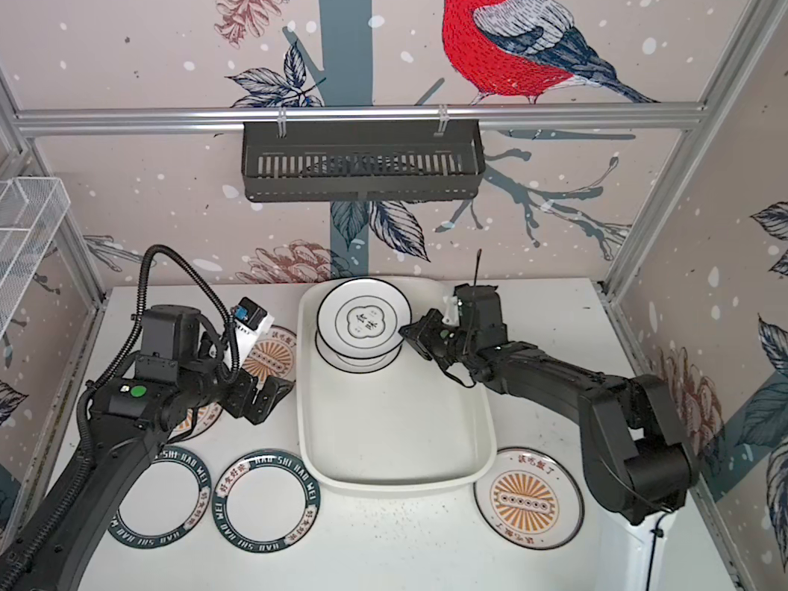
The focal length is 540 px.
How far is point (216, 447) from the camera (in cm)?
98.4
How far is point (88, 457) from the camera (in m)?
0.499
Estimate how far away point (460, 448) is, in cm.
97.2
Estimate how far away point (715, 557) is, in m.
0.857
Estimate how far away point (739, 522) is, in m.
0.900
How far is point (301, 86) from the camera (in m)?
0.939
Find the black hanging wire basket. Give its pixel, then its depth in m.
(280, 162), 0.956 m
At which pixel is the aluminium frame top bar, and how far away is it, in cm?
(624, 116), 94.0 cm
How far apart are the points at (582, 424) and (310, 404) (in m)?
0.544
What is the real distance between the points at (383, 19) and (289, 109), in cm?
21.0
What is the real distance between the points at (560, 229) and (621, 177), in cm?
15.0
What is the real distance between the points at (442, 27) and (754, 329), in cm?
67.6
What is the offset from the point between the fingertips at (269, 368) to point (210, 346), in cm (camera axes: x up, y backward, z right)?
3.3, 7.5, -7.0
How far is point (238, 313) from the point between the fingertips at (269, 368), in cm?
15.0
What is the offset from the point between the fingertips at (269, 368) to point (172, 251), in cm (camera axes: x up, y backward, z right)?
14.8, 14.9, -10.0
